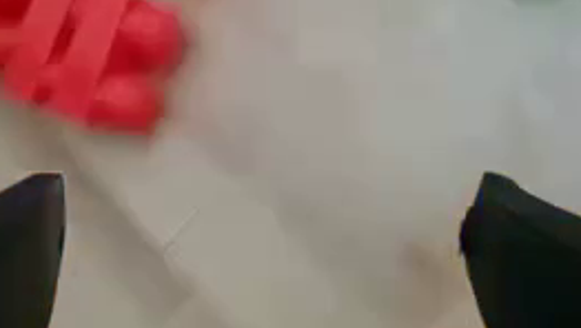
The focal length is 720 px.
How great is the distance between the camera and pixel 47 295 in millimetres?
96

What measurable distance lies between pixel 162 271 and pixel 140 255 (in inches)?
0.49

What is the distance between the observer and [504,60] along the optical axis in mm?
290

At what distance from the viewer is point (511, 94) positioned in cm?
28.9

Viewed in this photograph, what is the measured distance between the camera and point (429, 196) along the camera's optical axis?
0.966ft

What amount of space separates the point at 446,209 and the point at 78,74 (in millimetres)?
160

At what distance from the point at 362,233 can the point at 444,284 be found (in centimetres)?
3.6

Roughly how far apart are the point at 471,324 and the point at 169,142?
0.466 ft

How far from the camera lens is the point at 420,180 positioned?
296mm

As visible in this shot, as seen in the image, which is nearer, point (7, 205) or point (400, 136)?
point (7, 205)

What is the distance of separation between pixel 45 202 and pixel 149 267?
0.762ft

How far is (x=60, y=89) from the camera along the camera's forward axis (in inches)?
11.87

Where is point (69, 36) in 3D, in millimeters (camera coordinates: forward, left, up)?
(306, 98, 56)

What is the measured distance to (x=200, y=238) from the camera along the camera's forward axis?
313 mm

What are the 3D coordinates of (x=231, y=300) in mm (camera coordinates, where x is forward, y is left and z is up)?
(309, 26, -56)

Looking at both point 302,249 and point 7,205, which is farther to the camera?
point 302,249

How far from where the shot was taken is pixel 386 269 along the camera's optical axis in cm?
29.7

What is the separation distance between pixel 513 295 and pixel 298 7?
22.8 cm

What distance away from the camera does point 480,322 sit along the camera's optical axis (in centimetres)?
28.7

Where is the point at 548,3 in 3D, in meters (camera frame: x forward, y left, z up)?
(0.288, -0.099, 0.063)
